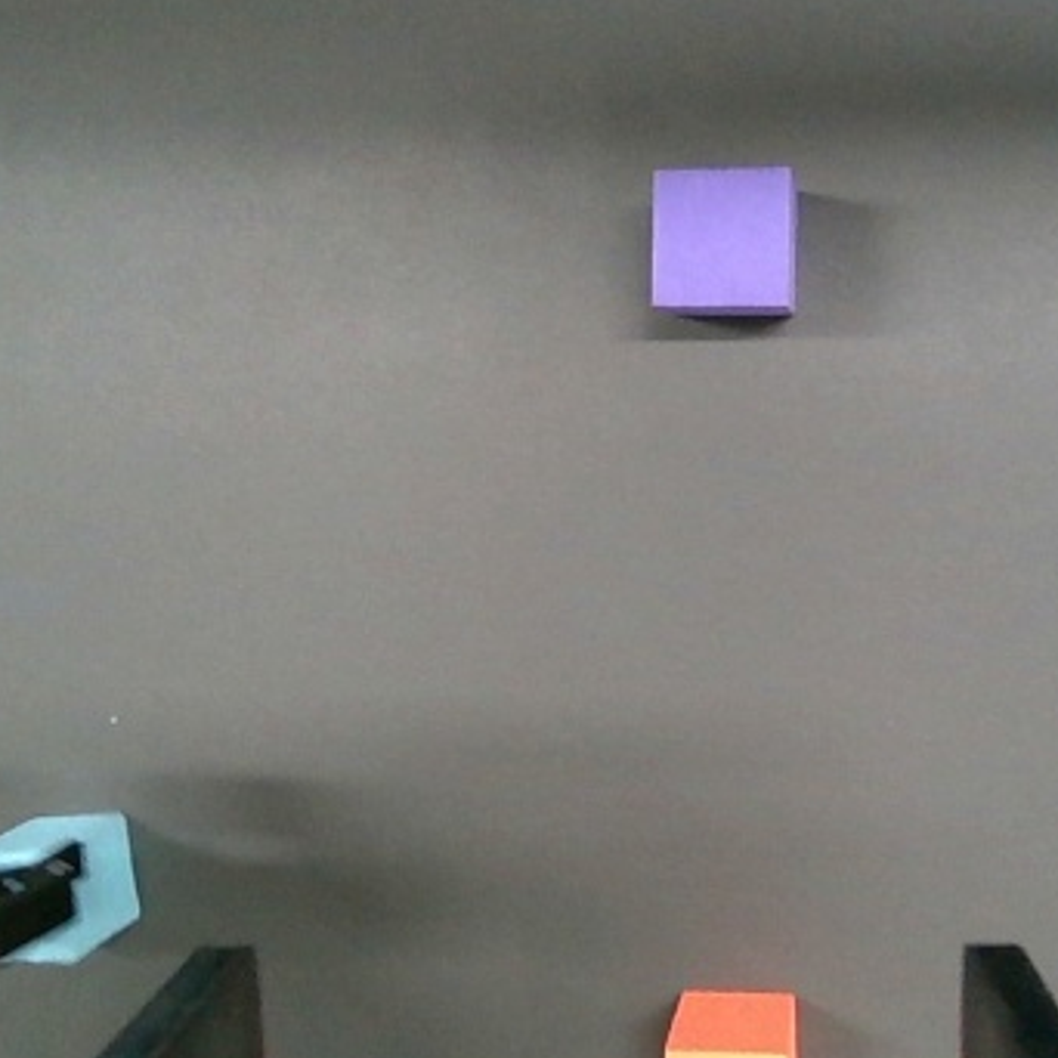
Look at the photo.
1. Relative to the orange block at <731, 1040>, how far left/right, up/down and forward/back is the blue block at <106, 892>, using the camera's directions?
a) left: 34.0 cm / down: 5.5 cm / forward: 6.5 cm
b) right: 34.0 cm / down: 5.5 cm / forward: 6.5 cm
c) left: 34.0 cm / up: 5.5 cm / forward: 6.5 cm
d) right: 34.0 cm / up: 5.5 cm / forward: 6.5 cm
c
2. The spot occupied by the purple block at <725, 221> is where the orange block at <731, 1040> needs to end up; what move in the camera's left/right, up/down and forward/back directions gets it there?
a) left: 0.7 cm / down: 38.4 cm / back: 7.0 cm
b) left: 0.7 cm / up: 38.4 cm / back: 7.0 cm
b
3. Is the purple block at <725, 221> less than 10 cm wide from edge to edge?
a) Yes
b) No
a
